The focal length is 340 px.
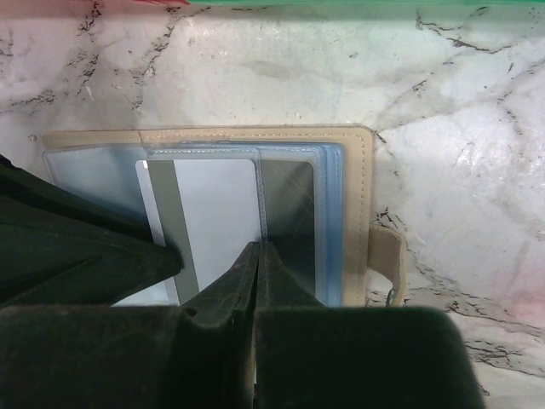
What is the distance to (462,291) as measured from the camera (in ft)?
0.466

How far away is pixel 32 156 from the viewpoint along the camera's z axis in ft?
0.602

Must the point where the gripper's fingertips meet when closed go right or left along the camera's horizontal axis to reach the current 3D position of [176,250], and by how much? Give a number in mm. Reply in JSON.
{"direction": "left", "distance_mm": 42}

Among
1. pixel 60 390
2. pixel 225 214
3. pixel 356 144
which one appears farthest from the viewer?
pixel 225 214

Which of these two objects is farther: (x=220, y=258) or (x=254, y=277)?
(x=220, y=258)

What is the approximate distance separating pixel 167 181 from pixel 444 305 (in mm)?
134

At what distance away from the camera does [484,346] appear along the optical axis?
0.150 m

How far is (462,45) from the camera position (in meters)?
0.107

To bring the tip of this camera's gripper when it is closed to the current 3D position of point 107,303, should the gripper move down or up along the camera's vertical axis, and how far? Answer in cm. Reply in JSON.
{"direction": "down", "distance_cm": 2.5}

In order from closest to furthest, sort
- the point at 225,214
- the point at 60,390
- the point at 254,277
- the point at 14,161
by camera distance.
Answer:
1. the point at 60,390
2. the point at 254,277
3. the point at 225,214
4. the point at 14,161

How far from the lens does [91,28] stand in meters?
0.142

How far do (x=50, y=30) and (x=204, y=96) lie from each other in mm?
79

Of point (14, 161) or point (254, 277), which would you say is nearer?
point (254, 277)

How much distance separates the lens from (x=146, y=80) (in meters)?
0.145

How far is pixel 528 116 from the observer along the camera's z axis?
0.110 meters

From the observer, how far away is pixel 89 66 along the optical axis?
0.492 ft

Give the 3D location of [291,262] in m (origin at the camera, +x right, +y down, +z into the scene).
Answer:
(0.007, 0.025, 0.149)

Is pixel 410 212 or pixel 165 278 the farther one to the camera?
pixel 165 278

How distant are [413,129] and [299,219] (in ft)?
0.182

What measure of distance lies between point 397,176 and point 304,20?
0.067m

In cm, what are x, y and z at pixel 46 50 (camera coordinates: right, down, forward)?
(-10.6, -7.2, 15.3)

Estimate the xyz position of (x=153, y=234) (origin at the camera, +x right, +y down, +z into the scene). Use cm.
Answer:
(-5.9, 1.4, 16.3)

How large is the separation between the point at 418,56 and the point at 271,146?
6.1 cm

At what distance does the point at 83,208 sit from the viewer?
14.9 centimetres

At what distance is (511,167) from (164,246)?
14.9 centimetres

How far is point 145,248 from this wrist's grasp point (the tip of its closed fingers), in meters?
0.053

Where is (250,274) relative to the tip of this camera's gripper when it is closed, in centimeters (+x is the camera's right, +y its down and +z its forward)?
(-0.1, 0.1, -4.6)
